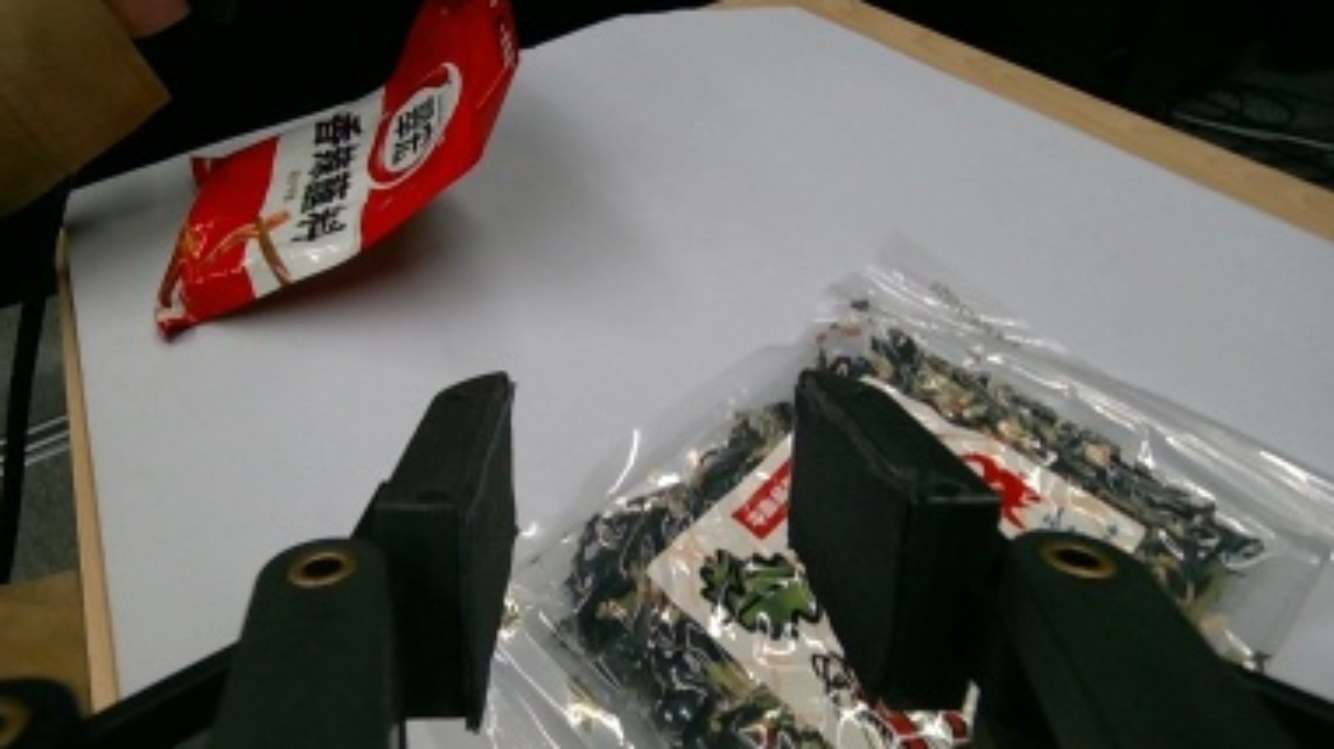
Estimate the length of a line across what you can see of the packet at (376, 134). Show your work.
True size ≈ 21.4 cm
Edges: (158, 292), (513, 36)
Size in pixels = √((513 − 158)² + (292 − 36)²) = 438 px
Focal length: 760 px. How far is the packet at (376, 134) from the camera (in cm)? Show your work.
Distance from the camera = focal length × true size ÷ size in pixels = 760 × 21.4 ÷ 438 = 37.1 cm
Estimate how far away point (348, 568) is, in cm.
6.8
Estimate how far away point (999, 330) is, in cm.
31.0
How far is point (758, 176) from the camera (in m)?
0.407
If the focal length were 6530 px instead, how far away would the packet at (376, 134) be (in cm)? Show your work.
Distance from the camera = focal length × true size ÷ size in pixels = 6530 × 21.4 ÷ 438 = 319.0 cm
